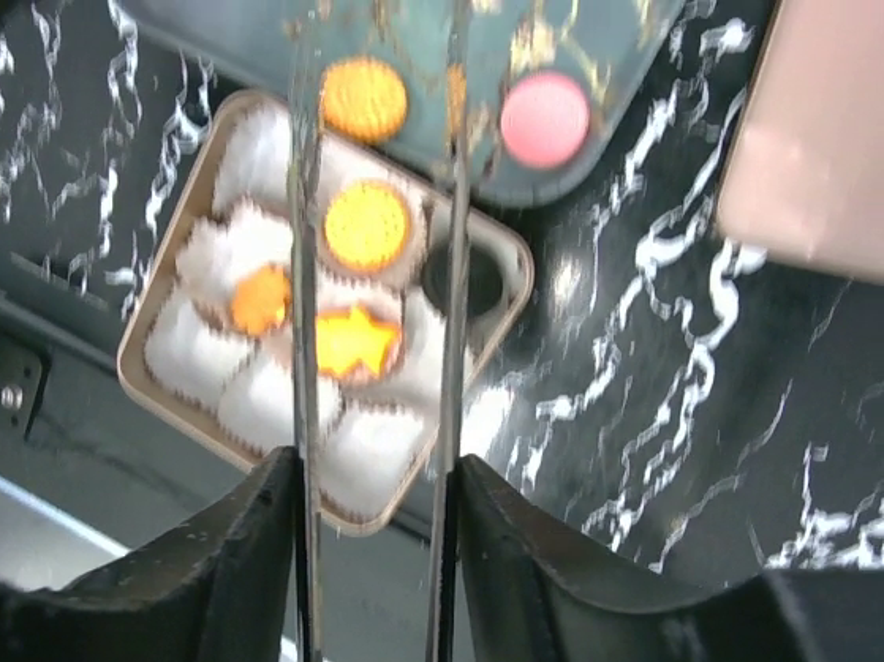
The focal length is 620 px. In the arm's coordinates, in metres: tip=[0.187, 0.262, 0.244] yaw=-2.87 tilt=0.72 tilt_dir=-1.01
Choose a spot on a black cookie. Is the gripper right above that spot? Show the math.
Black cookie: pixel (484, 285)
Where the gripper would land: (470, 355)
Gap right in the image ≈ 0.007 m
Gap up in the image ≈ 0.039 m
Image right, in the arm's axes = (cos(yaw), sin(yaw)) = (cos(-2.87), sin(-2.87)) = (-0.963, -0.268)
Image up, in the arm's axes = (-sin(yaw), cos(yaw)) = (0.268, -0.963)
Move = gap right × image right + gap up × image up = 0.007 × (-0.963, -0.268) + 0.039 × (0.268, -0.963) = (0.004, -0.039) m
Target = tip + move = (0.187, 0.262) + (0.004, -0.039) = (0.191, 0.223) m
Distance to move = √(0.004² + (-0.039)²) = 0.039 m
Lined up (within 0.02 m)? 0.039 ≥ 0.02, so no
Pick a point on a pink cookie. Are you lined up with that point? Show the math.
Pink cookie: pixel (546, 119)
Where the gripper would land: (470, 355)
Gap right in the image ≈ 0.036 m
Gap up in the image ≈ 0.125 m
Image right, in the arm's axes = (cos(yaw), sin(yaw)) = (cos(-2.87), sin(-2.87)) = (-0.963, -0.268)
Image up, in the arm's axes = (-sin(yaw), cos(yaw)) = (0.268, -0.963)
Move = gap right × image right + gap up × image up = 0.036 × (-0.963, -0.268) + 0.125 × (0.268, -0.963) = (-0.001, -0.130) m
Target = tip + move = (0.187, 0.262) + (-0.001, -0.130) = (0.186, 0.132) m
Distance to move = √((-0.001)² + (-0.130)²) = 0.130 m
Lined up (within 0.02 m)? 0.130 ≥ 0.02, so no
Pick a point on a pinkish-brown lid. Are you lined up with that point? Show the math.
Pinkish-brown lid: pixel (821, 144)
Where the gripper would land: (470, 355)
Gap right in the image ≈ 0.172 m
Gap up in the image ≈ 0.109 m
Image right, in the arm's axes = (cos(yaw), sin(yaw)) = (cos(-2.87), sin(-2.87)) = (-0.963, -0.268)
Image up, in the arm's axes = (-sin(yaw), cos(yaw)) = (0.268, -0.963)
Move = gap right × image right + gap up × image up = 0.172 × (-0.963, -0.268) + 0.109 × (0.268, -0.963) = (-0.136, -0.151) m
Target = tip + move = (0.187, 0.262) + (-0.136, -0.151) = (0.051, 0.111) m
Distance to move = √((-0.136)² + (-0.151)²) = 0.203 m
Lined up (within 0.02 m)? 0.203 ≥ 0.02, so no
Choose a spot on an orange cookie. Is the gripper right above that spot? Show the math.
Orange cookie: pixel (362, 97)
Where the gripper would land: (470, 355)
Gap right in the image ≈ -0.058 m
Gap up in the image ≈ 0.137 m
Image right, in the arm's axes = (cos(yaw), sin(yaw)) = (cos(-2.87), sin(-2.87)) = (-0.963, -0.268)
Image up, in the arm's axes = (-sin(yaw), cos(yaw)) = (0.268, -0.963)
Move = gap right × image right + gap up × image up = -0.058 × (-0.963, -0.268) + 0.137 × (0.268, -0.963) = (0.093, -0.116) m
Target = tip + move = (0.187, 0.262) + (0.093, -0.116) = (0.280, 0.146) m
Distance to move = √(0.093² + (-0.116)²) = 0.149 m
Lined up (within 0.02 m)? 0.149 ≥ 0.02, so no
